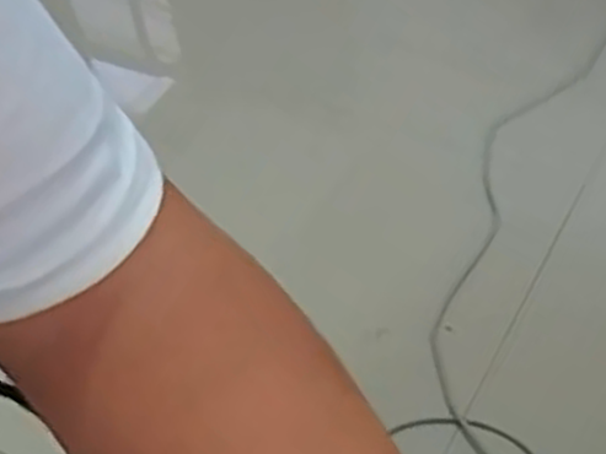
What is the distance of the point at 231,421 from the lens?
0.31 metres

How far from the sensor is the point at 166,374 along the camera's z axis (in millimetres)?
318

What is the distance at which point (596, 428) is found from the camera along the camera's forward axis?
165.9 cm

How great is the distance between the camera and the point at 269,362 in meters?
0.32

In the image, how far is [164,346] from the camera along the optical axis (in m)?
0.32

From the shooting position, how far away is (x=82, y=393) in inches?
12.98

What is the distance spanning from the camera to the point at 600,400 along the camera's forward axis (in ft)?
5.44

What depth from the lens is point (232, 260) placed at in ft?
1.15

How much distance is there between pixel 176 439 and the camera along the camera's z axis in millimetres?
315

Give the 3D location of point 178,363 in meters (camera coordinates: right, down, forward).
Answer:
(-0.040, 0.046, 0.318)

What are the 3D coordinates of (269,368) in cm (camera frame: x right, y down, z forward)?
(-1.0, 4.9, 32.2)
